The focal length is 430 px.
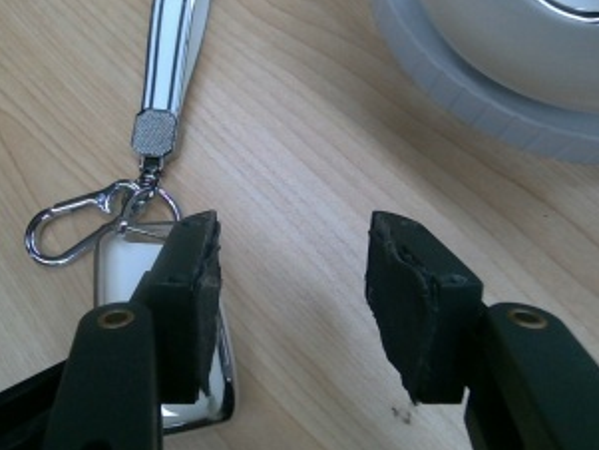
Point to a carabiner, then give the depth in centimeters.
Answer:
(72, 227), 15.0 centimeters

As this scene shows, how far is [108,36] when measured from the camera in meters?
0.176

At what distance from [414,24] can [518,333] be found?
0.132 metres

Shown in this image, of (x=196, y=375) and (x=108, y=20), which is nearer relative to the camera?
(x=196, y=375)

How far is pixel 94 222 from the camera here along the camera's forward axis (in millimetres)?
151

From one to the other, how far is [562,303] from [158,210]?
0.142 m

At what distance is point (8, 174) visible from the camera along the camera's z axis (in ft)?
0.512

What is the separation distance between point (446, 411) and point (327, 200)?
0.078 metres

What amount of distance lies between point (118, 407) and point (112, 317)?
2.0 centimetres

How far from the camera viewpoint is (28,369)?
5.36 inches

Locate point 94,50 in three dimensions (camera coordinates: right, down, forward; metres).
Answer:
(-0.086, -0.073, 0.174)

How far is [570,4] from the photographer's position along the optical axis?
9.9 cm

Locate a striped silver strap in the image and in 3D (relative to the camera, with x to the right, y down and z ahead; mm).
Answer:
(172, 44), at (-47, -67, 157)

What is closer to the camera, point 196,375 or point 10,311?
point 196,375

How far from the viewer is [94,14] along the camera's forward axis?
179mm

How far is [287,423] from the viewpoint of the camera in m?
0.136

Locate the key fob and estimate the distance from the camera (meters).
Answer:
(130, 263), 0.136 meters

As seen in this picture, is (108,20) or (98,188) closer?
(98,188)

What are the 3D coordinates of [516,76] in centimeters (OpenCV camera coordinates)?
(5.9, -4.1, 12.4)

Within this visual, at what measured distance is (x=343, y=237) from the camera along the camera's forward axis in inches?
6.08
